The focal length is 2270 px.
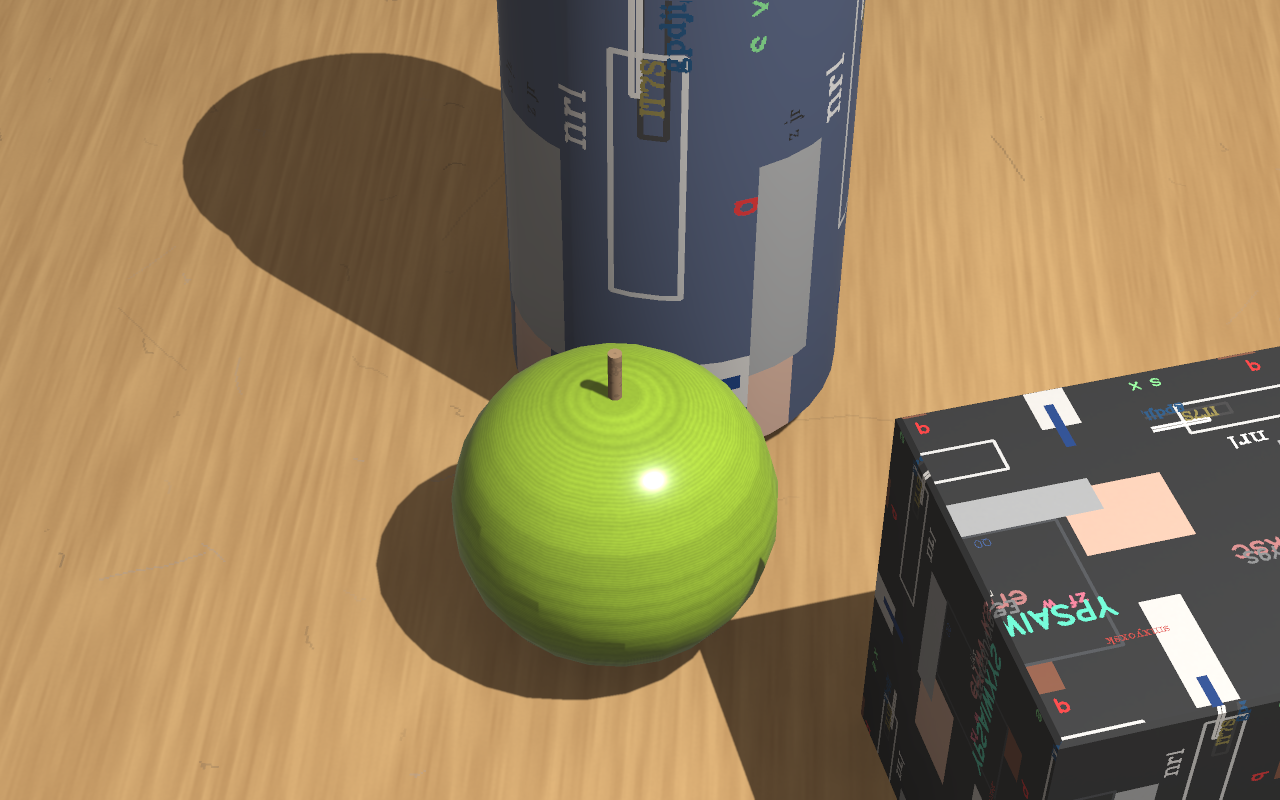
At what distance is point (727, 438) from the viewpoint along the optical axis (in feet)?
1.315

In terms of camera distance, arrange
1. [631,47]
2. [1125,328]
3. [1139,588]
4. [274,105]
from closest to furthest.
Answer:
[1139,588] < [631,47] < [1125,328] < [274,105]

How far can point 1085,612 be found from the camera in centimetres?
33.5

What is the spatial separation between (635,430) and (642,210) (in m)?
0.045

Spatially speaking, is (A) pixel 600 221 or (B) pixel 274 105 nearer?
(A) pixel 600 221

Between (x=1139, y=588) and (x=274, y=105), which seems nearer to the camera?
(x=1139, y=588)

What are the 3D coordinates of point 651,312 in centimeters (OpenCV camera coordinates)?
(0.2, -1.7, 43.2)

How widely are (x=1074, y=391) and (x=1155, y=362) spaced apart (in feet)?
0.411

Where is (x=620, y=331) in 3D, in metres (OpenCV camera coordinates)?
(-0.004, -0.013, 0.437)

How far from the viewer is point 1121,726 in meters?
0.320

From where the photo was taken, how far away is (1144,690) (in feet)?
1.064

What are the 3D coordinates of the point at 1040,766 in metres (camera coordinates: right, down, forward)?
(0.057, 0.053, 0.326)

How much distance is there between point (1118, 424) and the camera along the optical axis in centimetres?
36.3

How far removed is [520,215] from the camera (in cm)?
43.9

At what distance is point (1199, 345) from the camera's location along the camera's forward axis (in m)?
0.491

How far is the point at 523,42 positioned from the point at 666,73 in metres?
0.030

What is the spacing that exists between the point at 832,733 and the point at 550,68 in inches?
5.15

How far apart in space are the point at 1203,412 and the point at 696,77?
10.3 cm

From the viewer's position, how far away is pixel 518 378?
41.3 centimetres

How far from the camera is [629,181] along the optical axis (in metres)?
0.411

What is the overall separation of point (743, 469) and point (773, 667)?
0.046 meters

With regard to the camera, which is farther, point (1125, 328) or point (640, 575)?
point (1125, 328)

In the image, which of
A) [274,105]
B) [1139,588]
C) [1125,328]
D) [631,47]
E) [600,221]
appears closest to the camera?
[1139,588]
